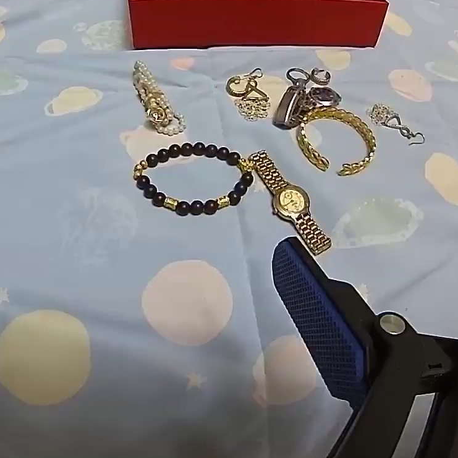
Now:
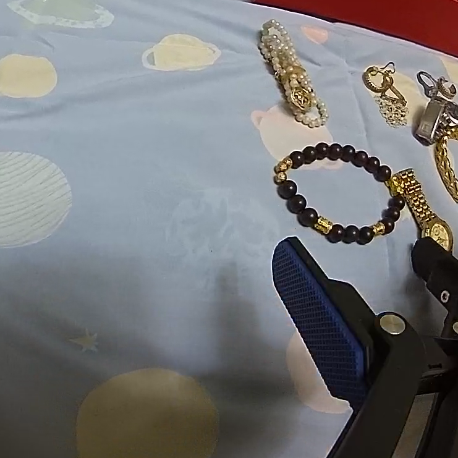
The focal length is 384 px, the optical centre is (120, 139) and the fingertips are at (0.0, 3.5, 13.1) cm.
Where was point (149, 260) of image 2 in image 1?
[42, 242]
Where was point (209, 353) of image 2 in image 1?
[83, 299]
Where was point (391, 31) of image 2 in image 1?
[269, 41]
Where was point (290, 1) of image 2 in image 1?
[165, 41]
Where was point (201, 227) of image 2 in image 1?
[76, 216]
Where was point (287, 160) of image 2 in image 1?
[143, 162]
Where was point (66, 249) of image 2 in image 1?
out of view
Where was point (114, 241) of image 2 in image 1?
[19, 232]
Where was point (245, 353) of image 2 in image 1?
[110, 299]
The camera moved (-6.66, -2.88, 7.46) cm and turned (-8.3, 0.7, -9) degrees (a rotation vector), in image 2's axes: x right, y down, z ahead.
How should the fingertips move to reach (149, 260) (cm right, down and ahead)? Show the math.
In image 1: (42, 242)
Lens distortion: small
With the camera's turn undone = (42, 242) rotated by (8.3, -0.7, 9) degrees = (29, 171)
Disparity in x = 29 - 149 = -120 px
Pixels from centre = 29 - 120 = -91 px
Depth = (focal length × move right - pixels from centre × move ahead) / disparity = (384 × (-6.66) - (-91) × 7.46) / (-120) = (-2557.44 - (-678.86)) / (-120) = -1878.58 / (-120) = 15.7 cm
Right of the camera ≈ 1.2 cm
Down from the camera ≈ 5.1 cm
From the fingertips = (right, down, depth) - fingertips = (1.2, 5.1, 15.7) - (0.0, 3.5, 13.1) = (1.2, 1.6, 2.6) cm
Between the fingers? no
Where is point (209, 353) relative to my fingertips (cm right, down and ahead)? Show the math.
In image 1: (83, 299)
Lens distortion: too large to triangulate
Depth by eye ≈ 12.5 cm
Right of the camera ≈ 3.4 cm
Down from the camera ≈ 8.0 cm
From the fingertips = (right, down, depth) - fingertips = (3.4, 8.0, 12.5) - (0.0, 3.5, 13.1) = (3.4, 4.5, -0.6) cm
Between the fingers? no
